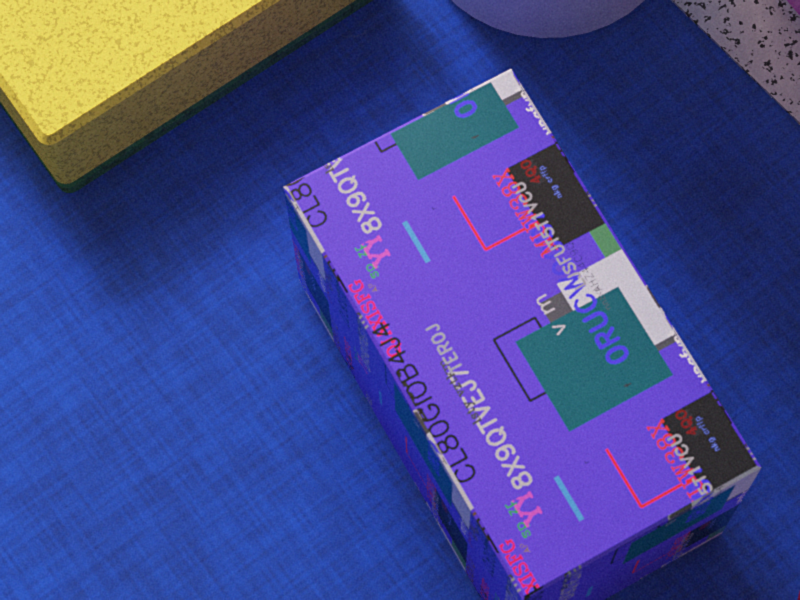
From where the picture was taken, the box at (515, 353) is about 0.508 meters away.
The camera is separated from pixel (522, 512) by 0.496 meters.
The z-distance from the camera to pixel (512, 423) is 0.503 meters.
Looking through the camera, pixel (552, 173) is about 0.522 meters away.
